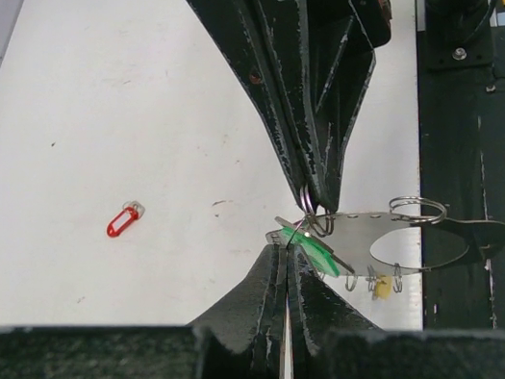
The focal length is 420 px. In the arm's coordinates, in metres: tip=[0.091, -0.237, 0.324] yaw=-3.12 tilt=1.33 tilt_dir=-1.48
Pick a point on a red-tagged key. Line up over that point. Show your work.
Red-tagged key: pixel (132, 213)
Going straight down, the gripper lands at: (374, 348)
Gap right in the image ≈ -0.289 m
Gap up in the image ≈ 0.169 m
Image right, in the arm's axes = (cos(yaw), sin(yaw)) = (cos(-3.12), sin(-3.12)) = (-1.000, -0.022)
Image up, in the arm's axes = (-sin(yaw), cos(yaw)) = (0.022, -1.000)
Move = gap right * image right + gap up * image up = -0.289 * (-1.000, -0.022) + 0.169 * (0.022, -1.000) = (0.293, -0.163) m
Target = tip + move = (0.091, -0.237) + (0.293, -0.163) = (0.384, -0.400) m
Length of the move = sqrt(0.293^2 + (-0.163)^2) = 0.335 m
Already lined up (within 0.02 m)? 0.335 >= 0.02, so no
